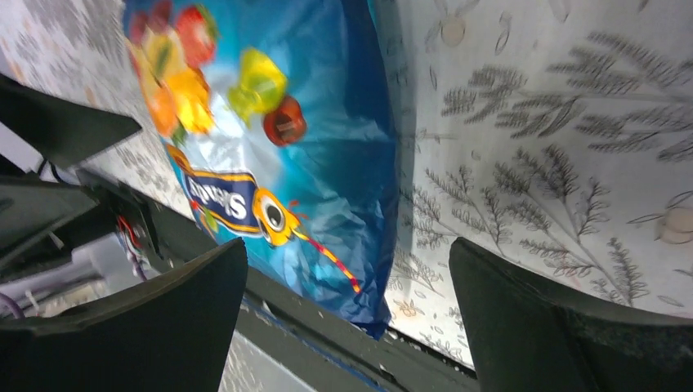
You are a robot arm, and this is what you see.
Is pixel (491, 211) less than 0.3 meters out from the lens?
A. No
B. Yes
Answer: B. Yes
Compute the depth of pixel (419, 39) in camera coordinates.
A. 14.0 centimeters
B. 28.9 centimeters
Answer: A. 14.0 centimeters
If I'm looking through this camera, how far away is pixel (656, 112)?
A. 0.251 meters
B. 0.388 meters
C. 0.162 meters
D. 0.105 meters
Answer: D. 0.105 meters
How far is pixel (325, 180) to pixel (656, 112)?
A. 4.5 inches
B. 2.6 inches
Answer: A. 4.5 inches
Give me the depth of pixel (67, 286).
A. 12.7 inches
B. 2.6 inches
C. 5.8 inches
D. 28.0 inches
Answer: D. 28.0 inches
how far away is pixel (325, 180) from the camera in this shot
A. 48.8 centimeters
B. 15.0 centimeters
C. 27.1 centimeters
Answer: B. 15.0 centimeters
